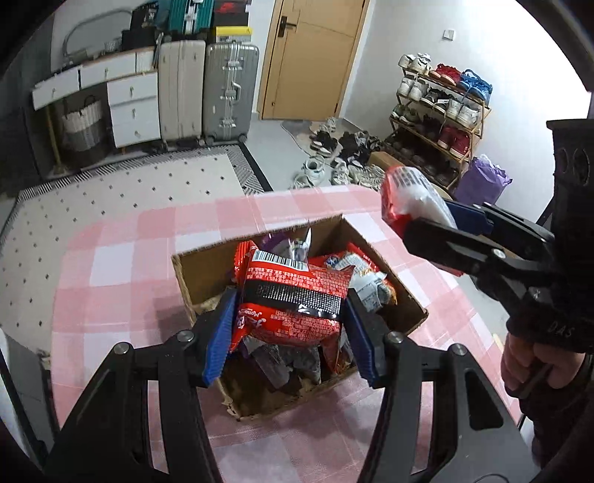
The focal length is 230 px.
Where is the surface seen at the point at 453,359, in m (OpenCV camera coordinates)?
(0.058, 0.045, 0.057)

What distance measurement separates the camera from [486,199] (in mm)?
1228

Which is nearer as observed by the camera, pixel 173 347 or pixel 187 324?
pixel 173 347

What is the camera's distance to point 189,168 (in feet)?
5.003

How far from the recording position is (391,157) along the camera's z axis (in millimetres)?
2101

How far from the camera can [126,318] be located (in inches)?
10.32

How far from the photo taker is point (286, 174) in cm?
173.6

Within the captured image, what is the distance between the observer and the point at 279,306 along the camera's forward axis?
104 millimetres

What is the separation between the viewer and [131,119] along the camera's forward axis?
4.541 ft

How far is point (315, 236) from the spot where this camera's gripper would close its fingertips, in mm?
193

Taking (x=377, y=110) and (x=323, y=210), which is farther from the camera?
(x=377, y=110)

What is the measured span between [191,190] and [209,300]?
123.6 cm

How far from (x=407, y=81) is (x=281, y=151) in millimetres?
1490

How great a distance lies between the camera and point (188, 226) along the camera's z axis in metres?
0.414

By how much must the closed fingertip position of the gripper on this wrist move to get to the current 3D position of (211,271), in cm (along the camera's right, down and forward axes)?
(-9.9, 1.2, 13.7)

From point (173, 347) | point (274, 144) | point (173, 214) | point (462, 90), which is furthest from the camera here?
point (274, 144)

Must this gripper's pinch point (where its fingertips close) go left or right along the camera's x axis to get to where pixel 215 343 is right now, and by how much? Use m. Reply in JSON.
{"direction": "left", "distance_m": 0.029}

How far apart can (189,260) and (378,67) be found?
11.498 ft

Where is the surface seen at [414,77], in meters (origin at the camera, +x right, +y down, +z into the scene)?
(1.234, -1.566, 1.643)

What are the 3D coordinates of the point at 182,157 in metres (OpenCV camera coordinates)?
(-0.875, -0.608, 1.615)

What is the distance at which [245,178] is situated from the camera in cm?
154.8

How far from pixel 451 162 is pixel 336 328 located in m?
2.292

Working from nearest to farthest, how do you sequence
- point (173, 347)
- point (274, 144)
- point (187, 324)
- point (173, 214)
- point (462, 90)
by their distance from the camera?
1. point (173, 347)
2. point (187, 324)
3. point (173, 214)
4. point (462, 90)
5. point (274, 144)

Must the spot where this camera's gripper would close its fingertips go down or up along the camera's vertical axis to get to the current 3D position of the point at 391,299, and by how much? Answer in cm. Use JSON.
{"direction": "down", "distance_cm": 4.2}

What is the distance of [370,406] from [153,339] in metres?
0.322

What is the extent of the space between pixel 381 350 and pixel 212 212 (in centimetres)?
44.1

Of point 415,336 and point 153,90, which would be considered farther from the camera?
point 153,90
